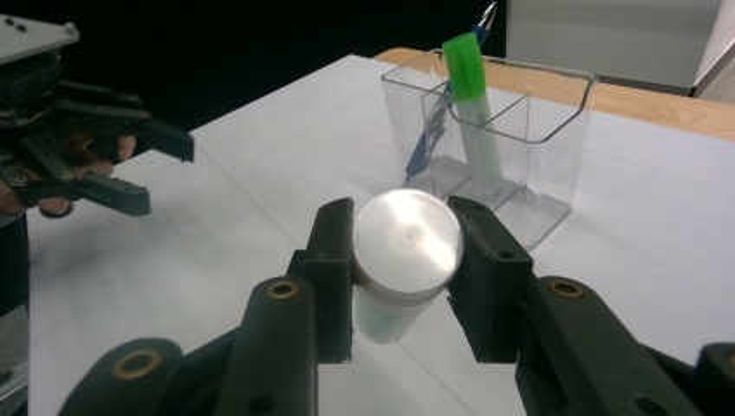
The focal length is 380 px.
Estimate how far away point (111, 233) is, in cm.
37.1
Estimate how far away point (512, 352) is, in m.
0.08
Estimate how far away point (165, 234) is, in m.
0.35
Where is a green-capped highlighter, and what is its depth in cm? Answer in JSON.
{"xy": [463, 54], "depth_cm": 24.0}
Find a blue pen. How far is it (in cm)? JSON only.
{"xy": [432, 134], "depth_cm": 26.0}
